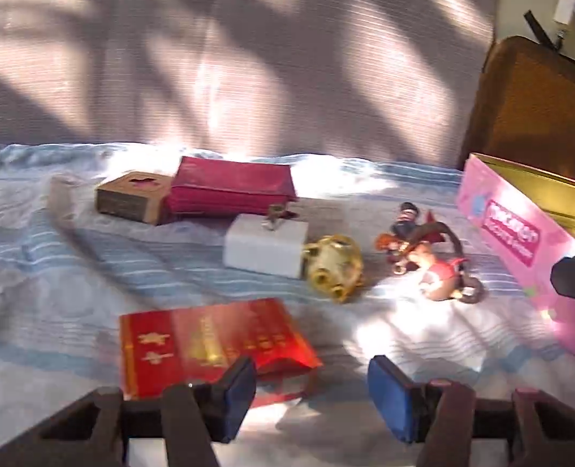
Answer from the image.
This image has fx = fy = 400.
**how far away is the spot at pixel (219,347) from the camera in this shot**
18.0 cm

**Depth comparison between the spot at pixel (43,329) and the spot at pixel (276,142): which is farther?**
The spot at pixel (276,142)

**Tell me how far into the scene the spot at pixel (336,30) sits, measured from the camera.**
43.7 cm

**The spot at pixel (554,362) and the spot at pixel (465,41): which of them is farther from the lens?**
The spot at pixel (465,41)

**Between the spot at pixel (43,329) and the spot at pixel (465,41), how far is it?**
55.1 cm

**Checking: how far is the spot at pixel (399,446) from my camera right now?**
16.0 cm

